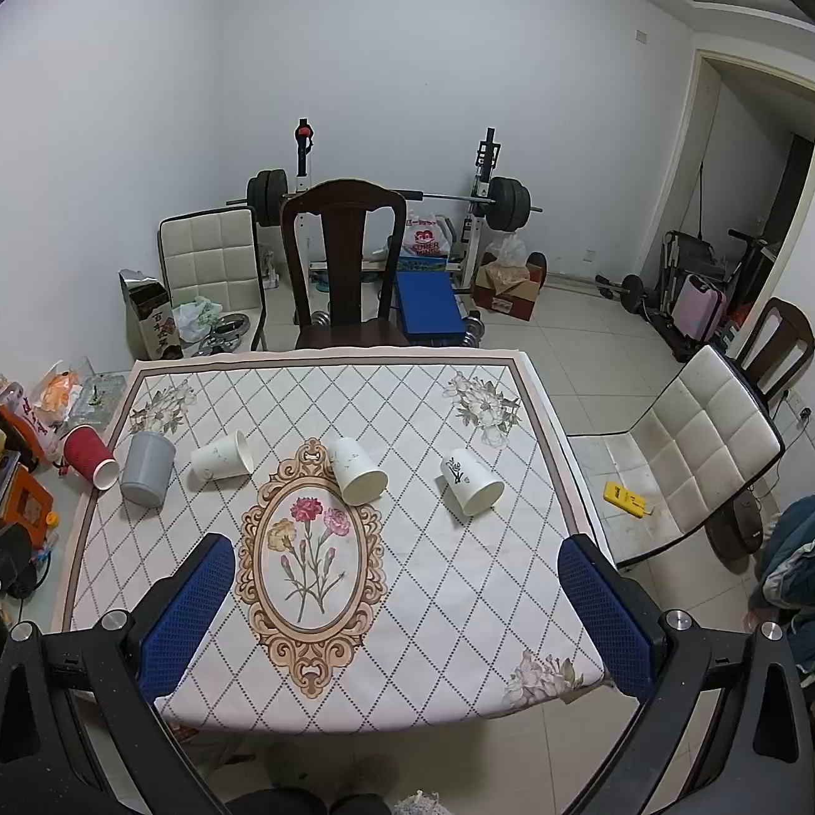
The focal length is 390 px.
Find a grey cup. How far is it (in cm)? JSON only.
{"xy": [150, 454], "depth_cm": 51.7}
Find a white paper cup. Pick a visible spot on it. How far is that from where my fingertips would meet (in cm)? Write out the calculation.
Where the fingertips would meet: pixel (400, 531), depth ≈ 12.9 cm
White paper cup: pixel (362, 482), depth ≈ 54.0 cm
Forward = object depth - fingertip depth = 54.0 - 12.9 = 41.1 cm
Right of the fingertips ≈ -4.9 cm
Down from the fingertips ≈ 4.4 cm
Total distance = √(forward² + right² + down²) = √(41.1² + (-4.9)² + 4.4²) = 41.6 cm
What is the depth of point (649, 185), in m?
1.94
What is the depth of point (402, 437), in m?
0.66
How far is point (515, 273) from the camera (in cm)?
203.5
